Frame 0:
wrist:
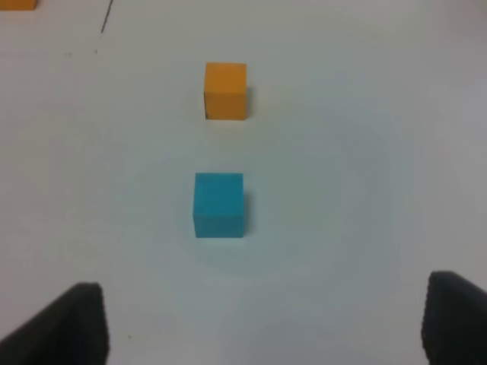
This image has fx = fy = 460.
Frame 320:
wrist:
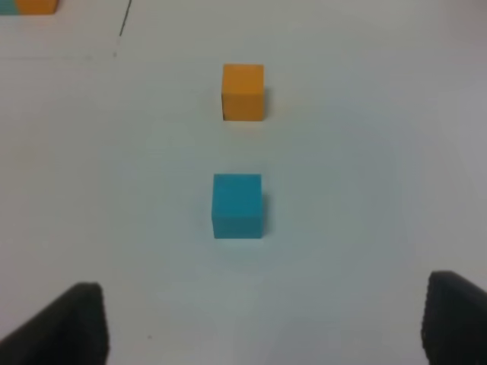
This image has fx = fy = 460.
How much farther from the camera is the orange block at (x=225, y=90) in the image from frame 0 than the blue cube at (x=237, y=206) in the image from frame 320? 7.8 centimeters
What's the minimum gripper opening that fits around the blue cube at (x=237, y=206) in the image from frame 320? 4.1 centimeters
